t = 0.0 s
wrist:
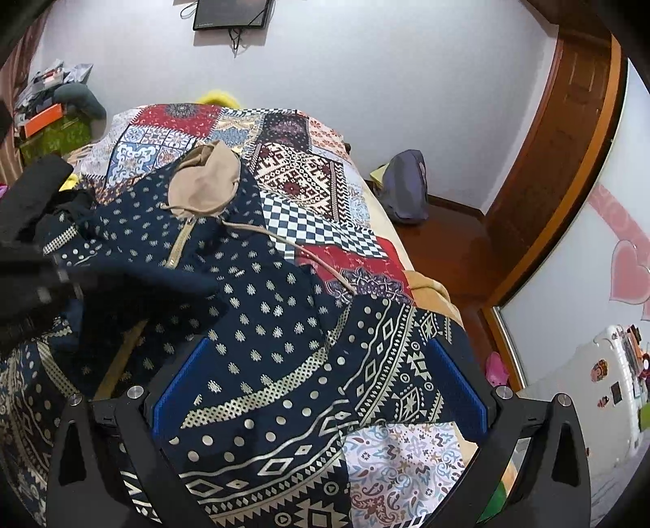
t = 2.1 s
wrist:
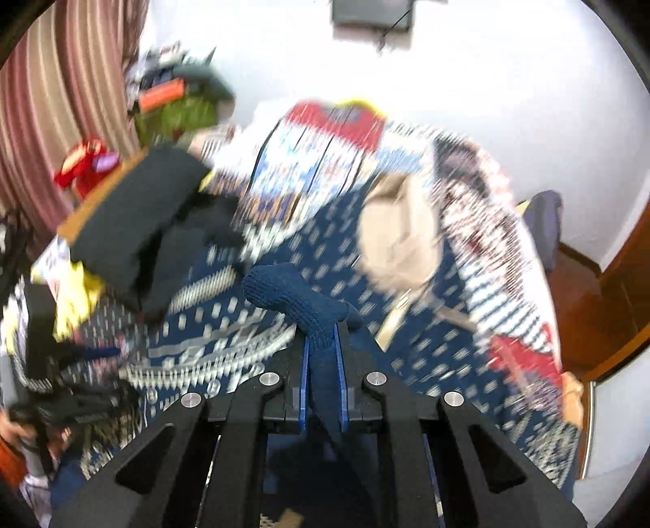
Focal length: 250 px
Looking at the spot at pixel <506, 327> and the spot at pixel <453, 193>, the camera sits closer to the spot at pixel <506, 327>.
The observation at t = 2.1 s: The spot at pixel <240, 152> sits 52 centimetres from the camera.
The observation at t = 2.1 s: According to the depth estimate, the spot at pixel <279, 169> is 51 centimetres from the camera.
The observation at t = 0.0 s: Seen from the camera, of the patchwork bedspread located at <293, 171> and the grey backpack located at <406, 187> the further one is the grey backpack.
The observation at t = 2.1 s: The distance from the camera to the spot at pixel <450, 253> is 32 centimetres.
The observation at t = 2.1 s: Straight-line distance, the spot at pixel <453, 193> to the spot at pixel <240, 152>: 48 centimetres.
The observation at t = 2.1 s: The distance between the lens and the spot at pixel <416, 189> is 36 centimetres.
